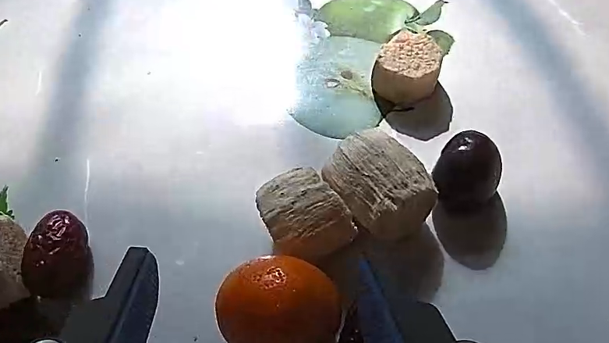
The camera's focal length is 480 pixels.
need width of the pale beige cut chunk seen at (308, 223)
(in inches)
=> 0.9 in
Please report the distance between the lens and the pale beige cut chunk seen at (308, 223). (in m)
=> 0.131 m
